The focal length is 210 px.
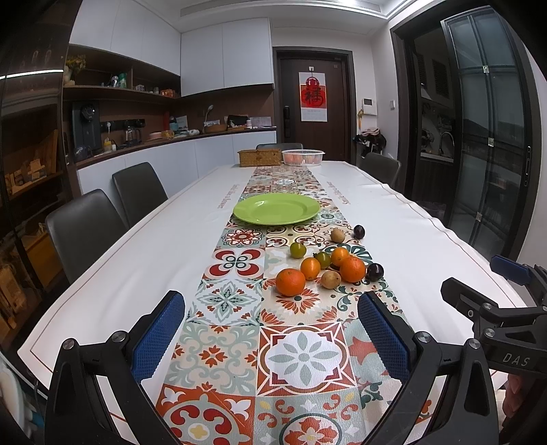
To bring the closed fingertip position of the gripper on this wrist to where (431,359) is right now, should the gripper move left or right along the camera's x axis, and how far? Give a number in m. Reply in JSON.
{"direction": "right", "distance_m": 0.057}

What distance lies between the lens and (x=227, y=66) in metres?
1.655

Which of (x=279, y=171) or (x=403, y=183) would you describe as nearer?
(x=279, y=171)

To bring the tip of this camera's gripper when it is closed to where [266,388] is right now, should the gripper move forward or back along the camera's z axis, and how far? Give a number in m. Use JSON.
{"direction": "forward", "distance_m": 0.034}

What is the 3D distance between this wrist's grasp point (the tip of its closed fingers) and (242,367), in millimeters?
125

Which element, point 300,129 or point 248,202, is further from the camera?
point 300,129

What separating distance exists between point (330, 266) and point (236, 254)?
6.74 inches

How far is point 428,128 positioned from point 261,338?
3164 millimetres

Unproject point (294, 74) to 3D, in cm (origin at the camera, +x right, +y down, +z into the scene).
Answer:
(29.4, -198.4, 208.1)

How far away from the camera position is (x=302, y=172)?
3.361 ft

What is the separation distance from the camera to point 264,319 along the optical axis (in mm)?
247

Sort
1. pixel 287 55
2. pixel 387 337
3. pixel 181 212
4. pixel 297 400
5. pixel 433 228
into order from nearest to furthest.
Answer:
pixel 387 337
pixel 297 400
pixel 433 228
pixel 181 212
pixel 287 55

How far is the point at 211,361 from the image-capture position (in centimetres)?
19.2

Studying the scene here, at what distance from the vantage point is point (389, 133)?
185.7 centimetres

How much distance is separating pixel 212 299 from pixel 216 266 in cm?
7.9

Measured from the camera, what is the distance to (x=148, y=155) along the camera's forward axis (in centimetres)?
125.2

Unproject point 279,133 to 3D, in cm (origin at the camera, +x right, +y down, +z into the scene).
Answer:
(10.1, -114.1, 224.4)

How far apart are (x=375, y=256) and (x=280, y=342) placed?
24.1 centimetres

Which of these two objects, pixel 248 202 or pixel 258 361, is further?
pixel 248 202

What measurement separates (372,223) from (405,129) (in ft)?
6.062

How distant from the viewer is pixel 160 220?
1.843 feet

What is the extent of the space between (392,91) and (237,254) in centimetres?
236.5

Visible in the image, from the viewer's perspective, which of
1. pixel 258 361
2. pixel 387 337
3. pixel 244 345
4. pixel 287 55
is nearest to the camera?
pixel 387 337

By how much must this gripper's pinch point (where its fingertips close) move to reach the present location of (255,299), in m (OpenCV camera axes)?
(-0.022, 0.058, 0.151)

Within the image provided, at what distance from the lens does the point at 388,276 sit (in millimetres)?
299

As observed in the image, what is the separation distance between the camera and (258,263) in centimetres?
35.6

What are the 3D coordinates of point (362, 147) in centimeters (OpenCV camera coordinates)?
(109.3, -101.6, 221.0)
